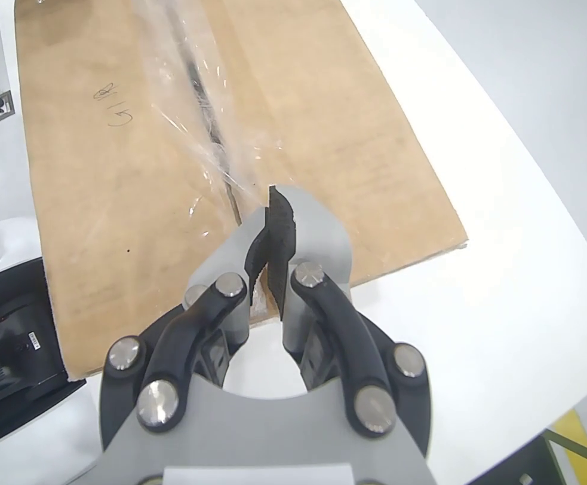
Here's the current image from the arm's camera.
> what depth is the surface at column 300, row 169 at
16.5 cm
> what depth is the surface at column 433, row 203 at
17.3 cm
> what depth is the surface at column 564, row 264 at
35.4 cm
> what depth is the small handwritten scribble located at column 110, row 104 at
16.5 cm
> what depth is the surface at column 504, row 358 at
33.5 cm
